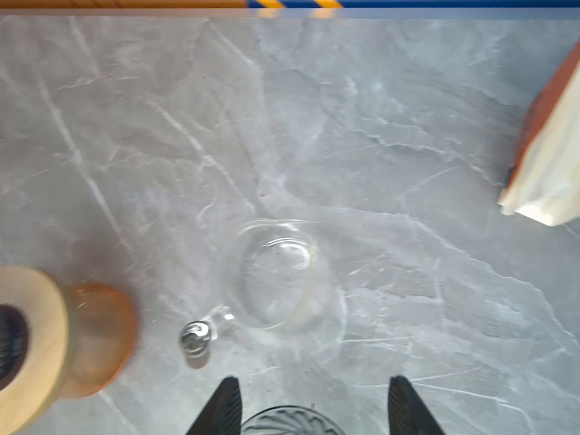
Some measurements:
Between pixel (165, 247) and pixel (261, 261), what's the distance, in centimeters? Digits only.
11.3
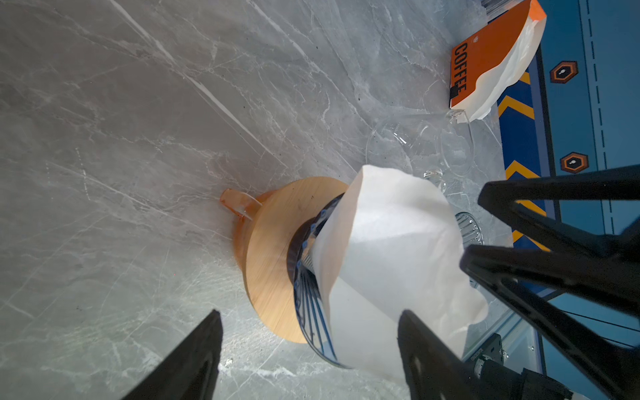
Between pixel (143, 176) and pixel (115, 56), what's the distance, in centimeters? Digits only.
10.1
